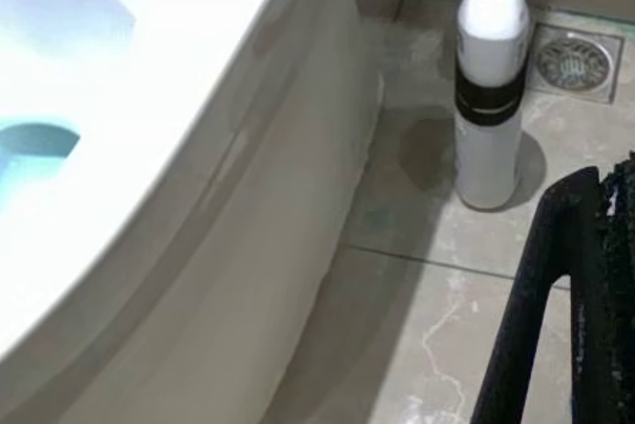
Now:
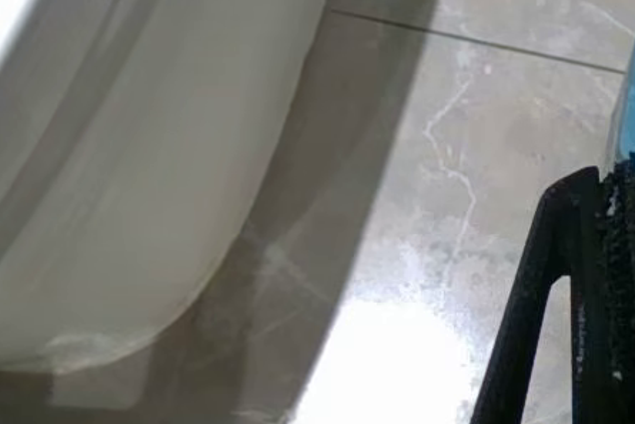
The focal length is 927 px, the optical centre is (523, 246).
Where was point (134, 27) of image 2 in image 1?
[215, 211]
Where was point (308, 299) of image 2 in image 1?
out of view
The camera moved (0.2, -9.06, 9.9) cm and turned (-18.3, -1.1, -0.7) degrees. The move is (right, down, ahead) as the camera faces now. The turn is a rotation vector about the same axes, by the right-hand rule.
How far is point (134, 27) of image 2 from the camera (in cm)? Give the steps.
In image 1: (215, 211)
Lens distortion: small
With the camera's turn undone = (215, 211) rotated by (18.3, 1.1, 0.7) degrees = (217, -103)
Disparity in y = -103 - 27 = -130 px
Pixels from centre = -103 - 246 = -349 px
Depth = (focal length × move down - pixels from centre × move ahead) / disparity = (927 × (-9.06) - (-349) × 9.9) / (-130) = (-8398.62 - (-3455.1)) / (-130) = -4943.52 / (-130) = 38.0 cm
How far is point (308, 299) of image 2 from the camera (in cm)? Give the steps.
In image 1: out of view, so can't triangulate
Depth by eye ≈ 66.9 cm
